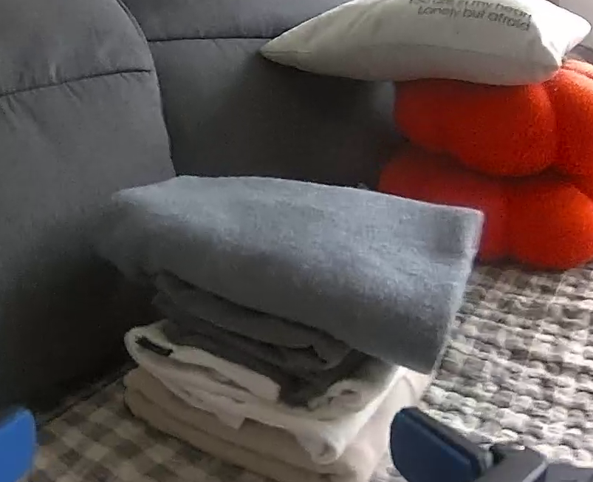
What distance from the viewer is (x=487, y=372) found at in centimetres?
44.9

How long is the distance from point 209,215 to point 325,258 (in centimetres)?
9.1

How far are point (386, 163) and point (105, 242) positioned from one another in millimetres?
503

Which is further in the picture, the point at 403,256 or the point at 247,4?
the point at 247,4

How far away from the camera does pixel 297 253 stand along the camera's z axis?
1.085 feet

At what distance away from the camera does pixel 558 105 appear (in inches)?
23.35

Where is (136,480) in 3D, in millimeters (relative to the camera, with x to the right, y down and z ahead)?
(-106, 163, 339)

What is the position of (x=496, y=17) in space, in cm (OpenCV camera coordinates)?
(23.1, -25.0, 55.8)

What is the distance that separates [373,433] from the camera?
1.120 feet

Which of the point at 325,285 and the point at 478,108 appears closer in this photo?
the point at 325,285

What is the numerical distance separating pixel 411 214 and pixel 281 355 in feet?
0.435

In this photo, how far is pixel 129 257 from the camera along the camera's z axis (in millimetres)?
377

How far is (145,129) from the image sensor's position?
544mm

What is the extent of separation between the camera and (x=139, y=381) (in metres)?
0.382

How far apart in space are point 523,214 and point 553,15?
25.2cm

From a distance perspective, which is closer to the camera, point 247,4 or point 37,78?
point 37,78

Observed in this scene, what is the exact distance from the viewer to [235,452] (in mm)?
359

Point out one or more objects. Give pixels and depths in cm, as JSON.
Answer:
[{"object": "white pillow", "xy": [431, 34], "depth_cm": 59.8}, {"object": "grey garment", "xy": [291, 256], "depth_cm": 33.0}]
